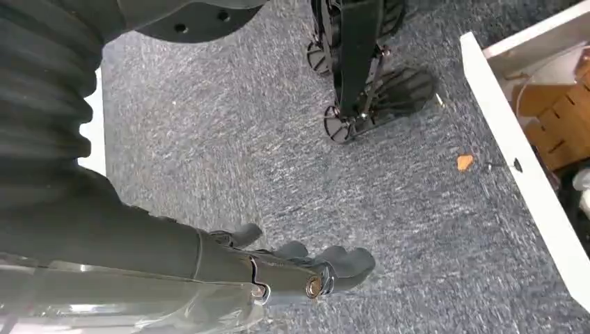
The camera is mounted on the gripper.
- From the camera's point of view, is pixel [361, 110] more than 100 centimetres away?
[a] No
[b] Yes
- [a]
